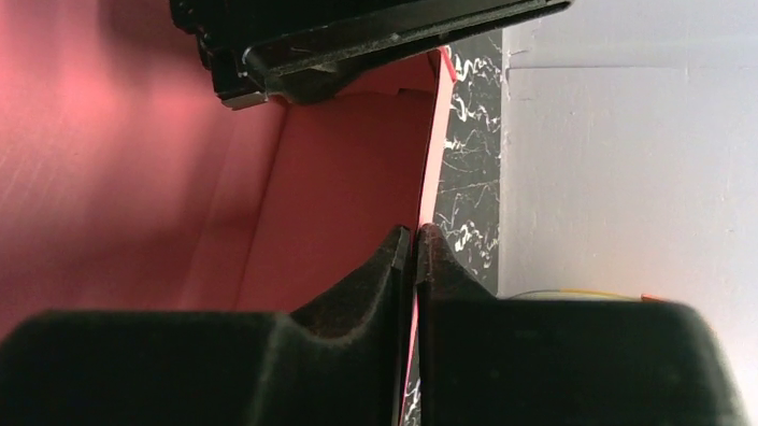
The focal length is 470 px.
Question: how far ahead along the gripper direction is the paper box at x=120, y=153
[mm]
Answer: Roughly 14 mm

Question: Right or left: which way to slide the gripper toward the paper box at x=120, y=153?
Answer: Left

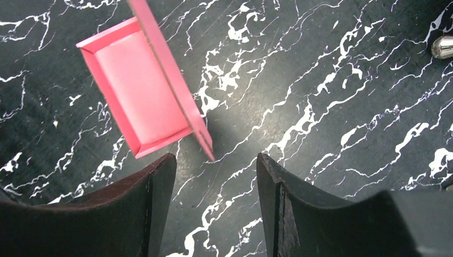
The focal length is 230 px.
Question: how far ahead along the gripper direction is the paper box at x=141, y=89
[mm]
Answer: Roughly 120 mm

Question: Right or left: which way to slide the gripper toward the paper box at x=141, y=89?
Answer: Left

